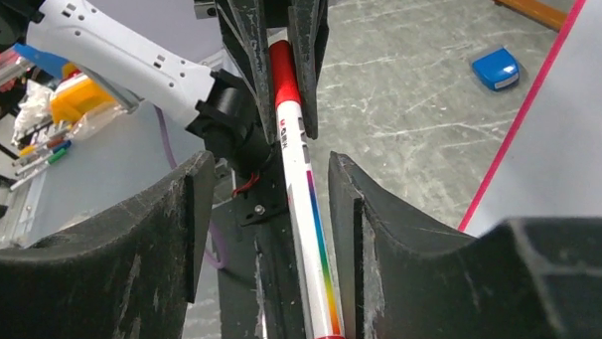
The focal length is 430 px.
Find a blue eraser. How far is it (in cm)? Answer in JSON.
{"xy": [493, 63], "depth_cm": 52.0}
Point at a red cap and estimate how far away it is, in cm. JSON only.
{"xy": [279, 50], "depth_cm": 19.5}
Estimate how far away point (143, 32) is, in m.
0.789
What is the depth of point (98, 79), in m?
0.797
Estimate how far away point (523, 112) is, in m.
0.315
